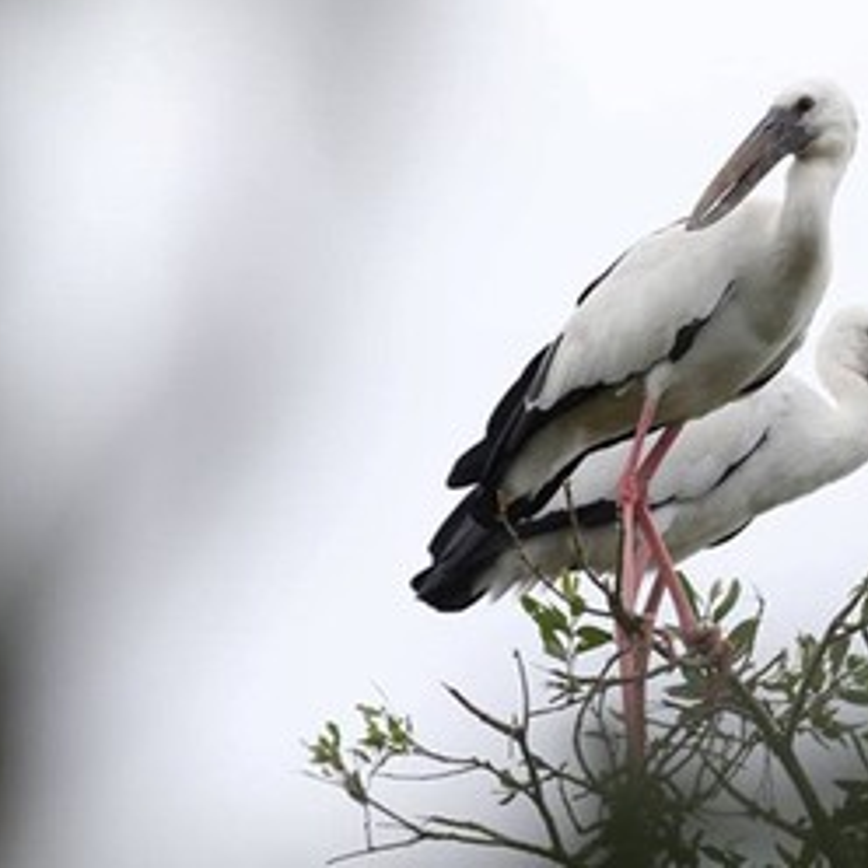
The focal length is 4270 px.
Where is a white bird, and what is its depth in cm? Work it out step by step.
Pixel: (670, 334)
Edge pixels: (439, 600), (852, 110)
Apparent span = √((852 - 439)² + (600 - 110)²) = 641 px
True span ≈ 55.1 cm
Depth = focal length · true span / apparent span = 4270 · 55.1 / 641 = 367.0 cm
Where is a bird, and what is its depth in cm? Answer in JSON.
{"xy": [715, 467], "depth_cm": 422.5}
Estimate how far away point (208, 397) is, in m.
1.574
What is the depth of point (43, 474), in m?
1.566
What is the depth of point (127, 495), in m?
1.576
